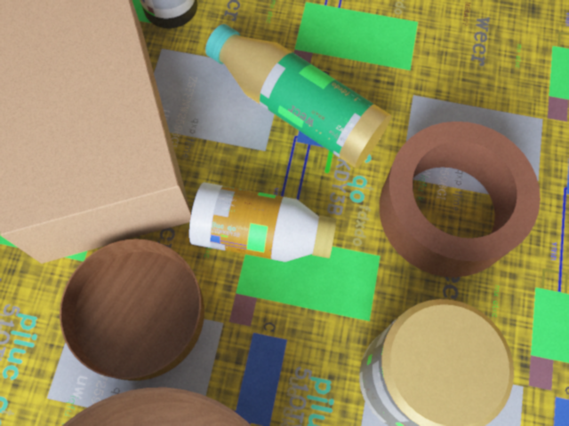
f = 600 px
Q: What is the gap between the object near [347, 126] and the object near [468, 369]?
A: roughly 126 millimeters
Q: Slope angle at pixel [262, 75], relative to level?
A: roughly 36°
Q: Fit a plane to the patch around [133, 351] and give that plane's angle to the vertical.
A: roughly 90°
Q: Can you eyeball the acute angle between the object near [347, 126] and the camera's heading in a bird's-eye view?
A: roughly 55°
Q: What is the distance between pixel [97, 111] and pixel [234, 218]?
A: roughly 123 millimeters
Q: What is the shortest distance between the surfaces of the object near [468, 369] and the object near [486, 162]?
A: roughly 44 millimeters
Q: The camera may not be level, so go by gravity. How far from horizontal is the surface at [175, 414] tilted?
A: roughly 60°
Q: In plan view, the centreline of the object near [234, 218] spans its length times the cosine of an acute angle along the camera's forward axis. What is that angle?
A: roughly 80°
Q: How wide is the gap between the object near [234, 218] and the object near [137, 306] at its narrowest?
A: roughly 13 millimeters
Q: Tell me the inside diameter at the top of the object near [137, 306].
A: roughly 97 millimeters
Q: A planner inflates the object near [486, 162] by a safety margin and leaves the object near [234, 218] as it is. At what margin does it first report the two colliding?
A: roughly 38 millimeters
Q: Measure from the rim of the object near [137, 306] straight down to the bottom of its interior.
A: roughly 26 millimeters
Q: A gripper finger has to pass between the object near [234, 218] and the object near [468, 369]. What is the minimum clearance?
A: roughly 66 millimeters
